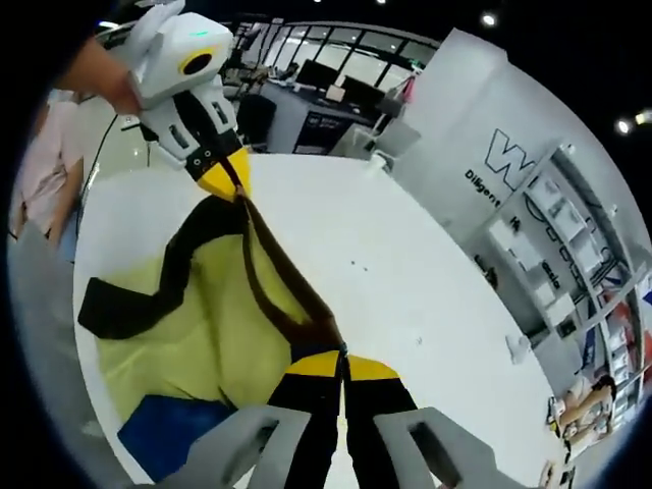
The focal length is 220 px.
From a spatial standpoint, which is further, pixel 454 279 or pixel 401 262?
pixel 454 279

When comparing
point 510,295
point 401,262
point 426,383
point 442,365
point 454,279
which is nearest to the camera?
point 426,383

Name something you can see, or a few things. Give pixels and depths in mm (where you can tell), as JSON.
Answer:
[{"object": "grey wall bearing large lettering", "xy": [507, 155], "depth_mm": 1612}, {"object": "person", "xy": [41, 179]}, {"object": "dark brown band", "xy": [127, 306]}]

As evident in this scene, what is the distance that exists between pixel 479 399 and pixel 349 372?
0.537m

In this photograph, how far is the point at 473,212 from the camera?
2088 millimetres

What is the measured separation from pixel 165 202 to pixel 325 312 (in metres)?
0.450

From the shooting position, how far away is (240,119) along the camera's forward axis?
2077mm

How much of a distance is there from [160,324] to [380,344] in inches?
14.62

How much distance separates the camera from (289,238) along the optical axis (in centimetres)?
44.4

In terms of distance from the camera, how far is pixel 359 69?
2839 mm

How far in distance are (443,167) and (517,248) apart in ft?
4.058

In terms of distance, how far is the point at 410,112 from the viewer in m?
2.047

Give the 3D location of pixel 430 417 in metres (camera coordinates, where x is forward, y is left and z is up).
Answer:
(0.049, -0.029, -0.051)

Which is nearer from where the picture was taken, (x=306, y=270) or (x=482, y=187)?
(x=306, y=270)

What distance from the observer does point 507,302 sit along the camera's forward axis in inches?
74.49

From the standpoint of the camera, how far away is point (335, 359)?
9.9 cm

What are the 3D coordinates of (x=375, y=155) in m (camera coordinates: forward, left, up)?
(0.848, -0.158, 0.424)

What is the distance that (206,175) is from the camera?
14.4 cm
